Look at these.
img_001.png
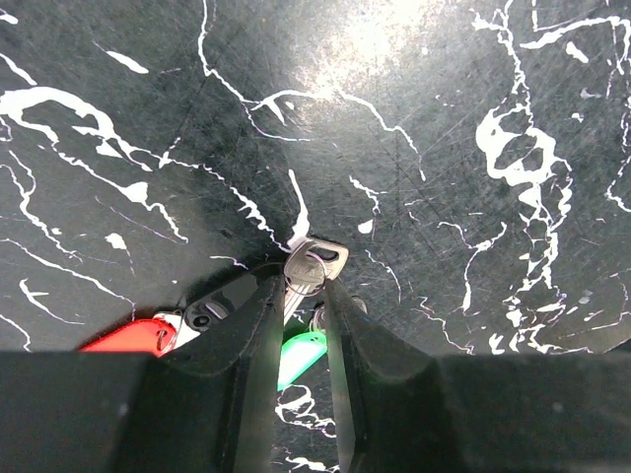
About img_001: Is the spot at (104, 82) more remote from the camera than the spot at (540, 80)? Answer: nope
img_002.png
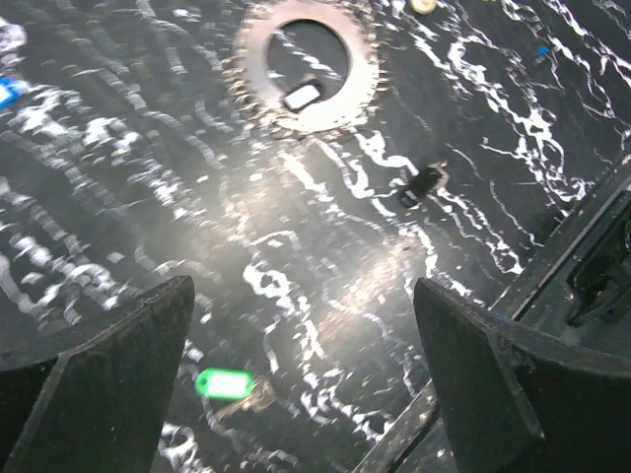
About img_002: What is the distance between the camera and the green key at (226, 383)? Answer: 339 millimetres
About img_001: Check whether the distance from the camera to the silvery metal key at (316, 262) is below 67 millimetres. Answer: nope
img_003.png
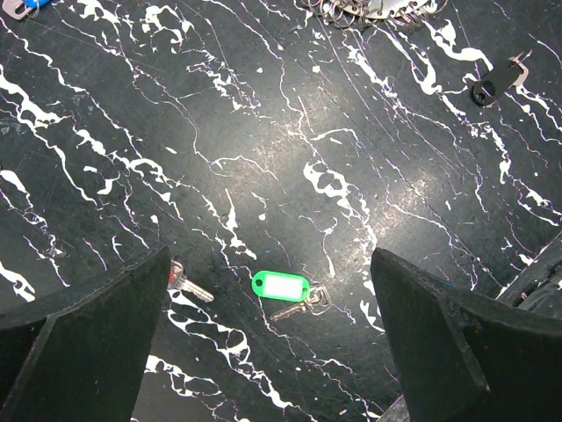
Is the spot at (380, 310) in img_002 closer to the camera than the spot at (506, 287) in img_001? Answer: nope
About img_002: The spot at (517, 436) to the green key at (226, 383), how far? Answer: 299 millimetres
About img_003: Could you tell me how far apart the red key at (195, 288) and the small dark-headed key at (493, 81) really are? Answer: 319 millimetres
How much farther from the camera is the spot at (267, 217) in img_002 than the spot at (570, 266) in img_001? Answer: 173 millimetres
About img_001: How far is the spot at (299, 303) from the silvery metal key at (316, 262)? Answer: 23 millimetres
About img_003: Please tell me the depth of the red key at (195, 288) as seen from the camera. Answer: 290 millimetres
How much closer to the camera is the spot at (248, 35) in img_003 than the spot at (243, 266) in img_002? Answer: 58 millimetres
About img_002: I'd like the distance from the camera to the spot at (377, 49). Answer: 393 millimetres
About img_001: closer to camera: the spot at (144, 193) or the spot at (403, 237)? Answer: the spot at (144, 193)
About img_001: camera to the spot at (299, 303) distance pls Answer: 165 millimetres
